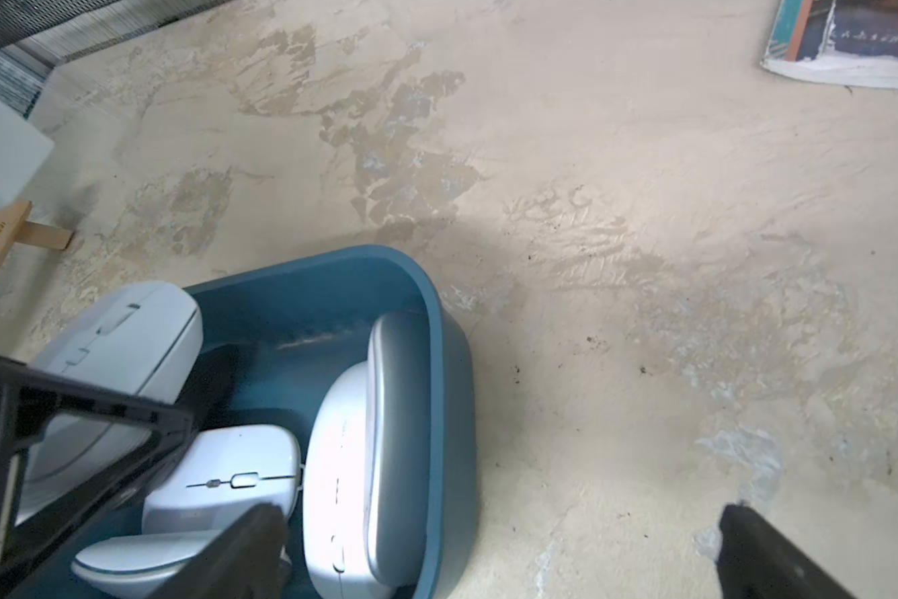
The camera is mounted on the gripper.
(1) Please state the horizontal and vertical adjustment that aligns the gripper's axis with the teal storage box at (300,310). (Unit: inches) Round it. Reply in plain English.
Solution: It's 5 inches left and 2 inches down.
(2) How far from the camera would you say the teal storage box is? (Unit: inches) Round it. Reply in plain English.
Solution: Estimated at 11 inches.
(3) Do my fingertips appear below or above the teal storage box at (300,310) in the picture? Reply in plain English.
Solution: The fingertips appear below the teal storage box at (300,310) in the picture.
